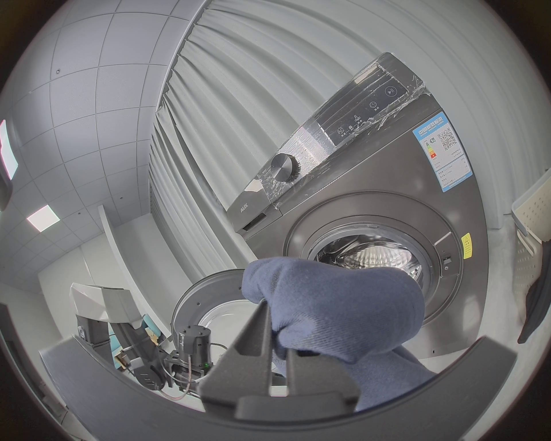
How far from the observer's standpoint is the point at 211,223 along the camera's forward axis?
53.91 inches

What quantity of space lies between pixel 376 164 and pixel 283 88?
0.81 m

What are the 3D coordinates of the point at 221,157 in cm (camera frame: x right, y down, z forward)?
(-45.3, -51.3, 112.9)

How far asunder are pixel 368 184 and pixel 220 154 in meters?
1.19

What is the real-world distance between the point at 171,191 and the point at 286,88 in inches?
69.96

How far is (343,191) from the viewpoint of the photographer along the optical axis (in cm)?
26.1

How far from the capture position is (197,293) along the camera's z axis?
35.7cm

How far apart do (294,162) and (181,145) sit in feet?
5.32

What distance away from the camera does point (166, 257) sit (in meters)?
3.19

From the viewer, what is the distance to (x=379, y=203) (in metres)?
0.24

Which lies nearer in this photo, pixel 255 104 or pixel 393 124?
pixel 393 124

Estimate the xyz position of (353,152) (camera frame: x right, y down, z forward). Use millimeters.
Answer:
(129, -112, 221)

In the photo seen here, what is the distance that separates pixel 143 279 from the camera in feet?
8.66

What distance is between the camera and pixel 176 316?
0.33 m

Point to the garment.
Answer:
(344, 304)

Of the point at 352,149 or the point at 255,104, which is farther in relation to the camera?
the point at 255,104

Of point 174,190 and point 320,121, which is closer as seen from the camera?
point 320,121

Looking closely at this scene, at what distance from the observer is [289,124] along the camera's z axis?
774mm
